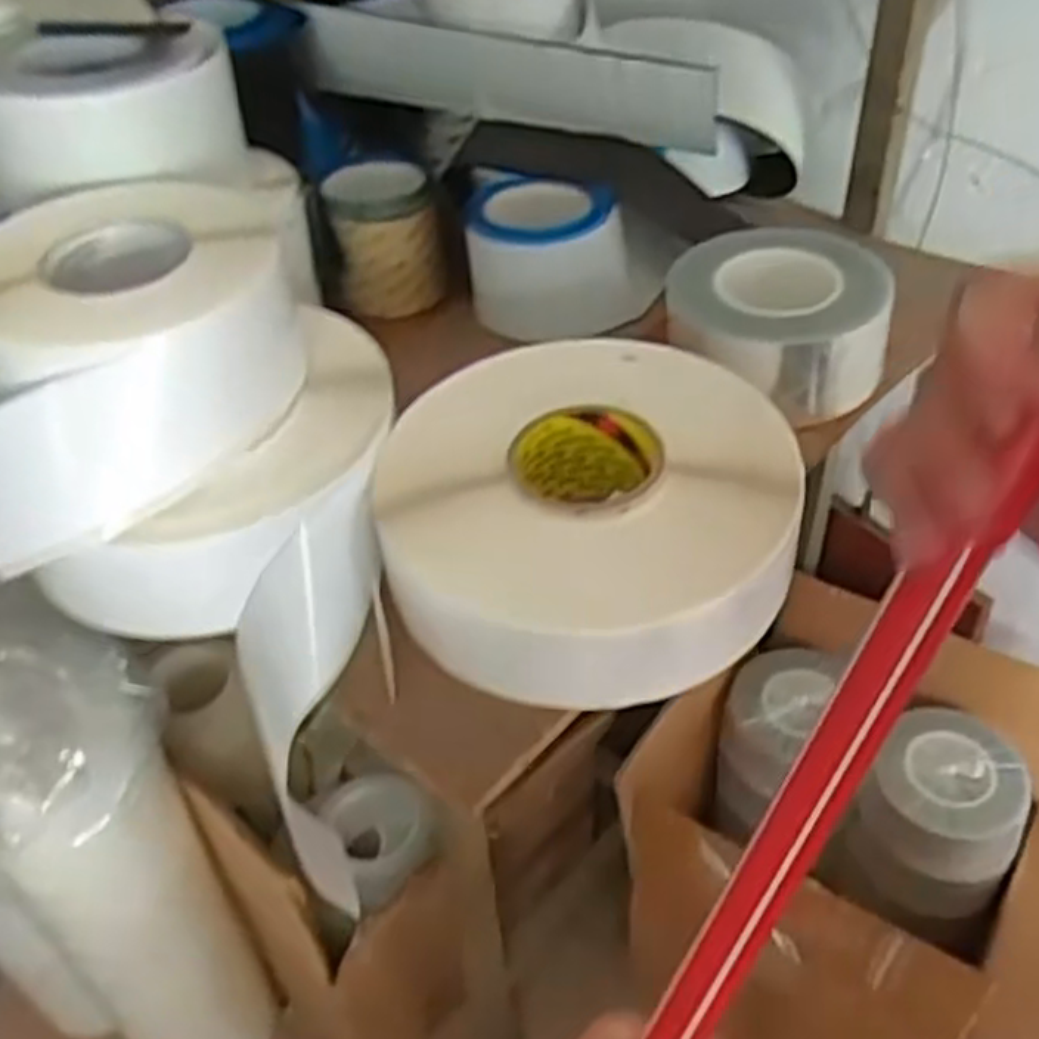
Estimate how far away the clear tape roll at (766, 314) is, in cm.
71.7
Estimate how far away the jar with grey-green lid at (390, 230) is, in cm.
81.4
